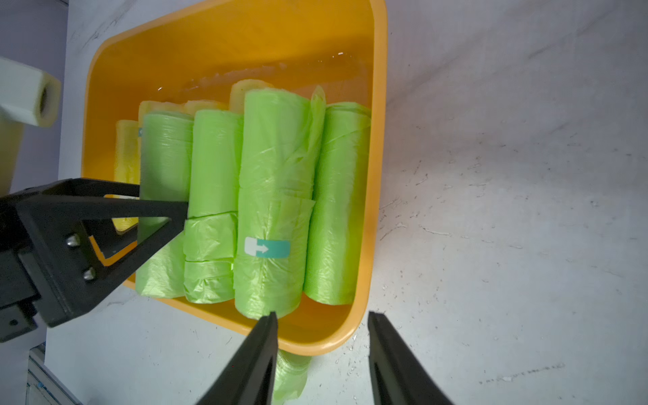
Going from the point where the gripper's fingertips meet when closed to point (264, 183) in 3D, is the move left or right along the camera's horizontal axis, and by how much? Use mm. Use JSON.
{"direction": "left", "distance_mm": 33}

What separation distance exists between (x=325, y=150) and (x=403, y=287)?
0.129 m

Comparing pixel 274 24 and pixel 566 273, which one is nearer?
pixel 566 273

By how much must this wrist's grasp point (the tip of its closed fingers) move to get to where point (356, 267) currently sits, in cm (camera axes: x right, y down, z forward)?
(2.4, -0.7, 5.8)

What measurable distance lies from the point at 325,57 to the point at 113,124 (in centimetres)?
27.8

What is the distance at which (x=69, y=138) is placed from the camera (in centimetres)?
44.0

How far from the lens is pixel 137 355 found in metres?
0.342

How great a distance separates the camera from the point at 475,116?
17.7 centimetres

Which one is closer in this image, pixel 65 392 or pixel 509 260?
pixel 509 260

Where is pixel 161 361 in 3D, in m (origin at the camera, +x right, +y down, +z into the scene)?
(-0.223, 0.215, 0.319)

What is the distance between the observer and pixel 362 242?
137 millimetres

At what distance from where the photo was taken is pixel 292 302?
0.151 m

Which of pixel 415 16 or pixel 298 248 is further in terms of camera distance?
pixel 415 16

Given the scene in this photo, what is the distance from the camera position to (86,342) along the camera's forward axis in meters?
0.401

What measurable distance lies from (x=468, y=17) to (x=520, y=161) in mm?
113

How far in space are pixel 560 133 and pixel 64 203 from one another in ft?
1.028

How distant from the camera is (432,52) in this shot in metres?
0.190

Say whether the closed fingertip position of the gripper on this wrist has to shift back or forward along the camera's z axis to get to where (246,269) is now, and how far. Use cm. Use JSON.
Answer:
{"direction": "forward", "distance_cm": 4.5}

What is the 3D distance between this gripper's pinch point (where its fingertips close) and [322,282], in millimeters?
59

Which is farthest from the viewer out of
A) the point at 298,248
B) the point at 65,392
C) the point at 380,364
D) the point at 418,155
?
the point at 65,392

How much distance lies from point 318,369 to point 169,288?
6.16 inches

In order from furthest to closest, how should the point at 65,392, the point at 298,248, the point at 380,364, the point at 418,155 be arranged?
the point at 65,392 > the point at 418,155 > the point at 298,248 > the point at 380,364

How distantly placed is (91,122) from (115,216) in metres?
0.220

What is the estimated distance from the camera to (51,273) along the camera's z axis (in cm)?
12.4

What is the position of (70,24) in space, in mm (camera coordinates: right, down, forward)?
(-492, -317, 445)

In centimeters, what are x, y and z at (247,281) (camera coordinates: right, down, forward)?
(-4.5, 4.8, 14.1)

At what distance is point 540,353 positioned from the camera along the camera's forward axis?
0.160 m
